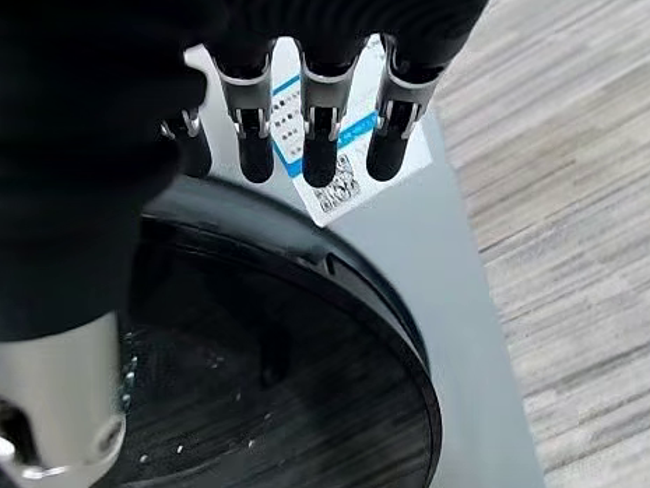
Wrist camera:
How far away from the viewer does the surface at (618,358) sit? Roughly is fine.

62 cm

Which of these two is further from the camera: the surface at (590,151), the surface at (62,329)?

The surface at (590,151)

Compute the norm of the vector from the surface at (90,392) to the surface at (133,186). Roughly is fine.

4 cm

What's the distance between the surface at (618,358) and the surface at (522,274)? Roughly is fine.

22 cm

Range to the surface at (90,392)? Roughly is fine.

7 cm

